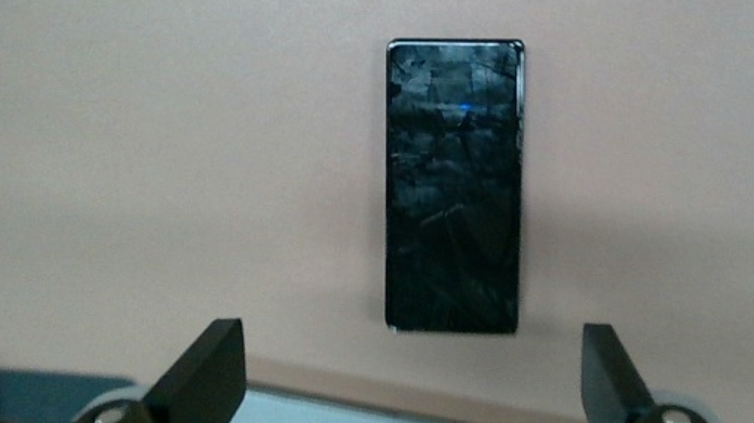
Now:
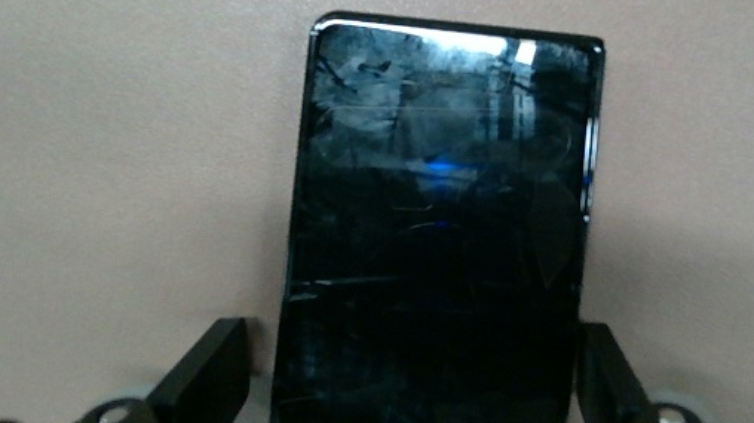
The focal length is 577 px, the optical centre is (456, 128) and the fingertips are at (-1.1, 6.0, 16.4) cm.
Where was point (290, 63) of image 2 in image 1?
[374, 65]
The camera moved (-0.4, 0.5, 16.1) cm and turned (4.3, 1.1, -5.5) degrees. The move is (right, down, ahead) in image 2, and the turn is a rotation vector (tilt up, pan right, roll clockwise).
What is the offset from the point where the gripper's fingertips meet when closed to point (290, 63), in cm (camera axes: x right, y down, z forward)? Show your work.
In image 1: (374, 65)
Lens distortion: small
Corrected for the turn = (374, 65) rotated by (-4.3, -1.1, 5.5) degrees = (368, 100)
Disparity in x = 368 − 290 = 78 px
Pixels from centre = 368 − 456 = -88 px
Depth = (focal length × move right − pixels from centre × move ahead) ÷ disparity = (577 × (-0.4) − (-88) × 16.1) ÷ 78 = (-230.8 − (-1416.8)) ÷ 78 = 1186 ÷ 78 = 15.2 cm
Right of the camera = (x − centre x) × depth ÷ focal length = (290 − 456) × 15.2 ÷ 577 = -4.4 cm
Down from the camera = (y − centre y) × depth ÷ focal length = (63 − 128) × 15.2 ÷ 577 = -1.7 cm
From the fingertips = (right, down, depth) − fingertips = (-4.4, -1.7, 15.2) − (-1.1, 6.0, 16.4) = (-3.3, -7.7, -1.2) cm
Would the fingertips close on that exact spot? no
